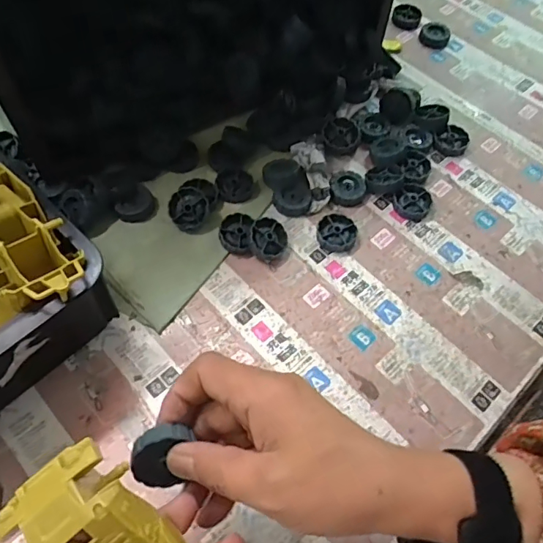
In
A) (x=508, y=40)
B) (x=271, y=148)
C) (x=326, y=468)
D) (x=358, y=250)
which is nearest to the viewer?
(x=326, y=468)

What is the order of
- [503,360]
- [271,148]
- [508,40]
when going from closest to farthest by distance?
[503,360] < [271,148] < [508,40]

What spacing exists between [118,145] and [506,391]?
41.8 centimetres

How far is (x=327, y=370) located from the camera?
408mm

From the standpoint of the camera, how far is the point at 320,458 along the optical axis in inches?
8.98

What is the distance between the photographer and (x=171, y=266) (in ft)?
1.479

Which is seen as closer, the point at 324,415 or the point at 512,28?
the point at 324,415

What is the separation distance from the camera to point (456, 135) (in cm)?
52.9

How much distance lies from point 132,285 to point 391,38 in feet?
1.554

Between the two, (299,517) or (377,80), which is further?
(377,80)

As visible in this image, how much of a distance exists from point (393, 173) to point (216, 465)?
353 mm

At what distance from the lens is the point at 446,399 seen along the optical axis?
40.0 cm

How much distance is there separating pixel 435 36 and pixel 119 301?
521 millimetres

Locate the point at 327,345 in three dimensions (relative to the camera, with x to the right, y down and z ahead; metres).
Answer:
(0.049, 0.064, 0.420)

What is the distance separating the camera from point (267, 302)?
43.9cm

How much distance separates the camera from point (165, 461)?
0.880 ft

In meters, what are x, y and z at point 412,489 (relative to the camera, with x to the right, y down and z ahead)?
(0.069, 0.107, 0.237)

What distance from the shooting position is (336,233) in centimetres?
46.6

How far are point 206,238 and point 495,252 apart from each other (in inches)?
11.08

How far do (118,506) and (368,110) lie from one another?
0.488m

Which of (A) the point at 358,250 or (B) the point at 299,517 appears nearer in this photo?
(B) the point at 299,517

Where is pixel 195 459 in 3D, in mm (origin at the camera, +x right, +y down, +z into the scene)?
(-41, 101, 258)

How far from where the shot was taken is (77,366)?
0.400 meters
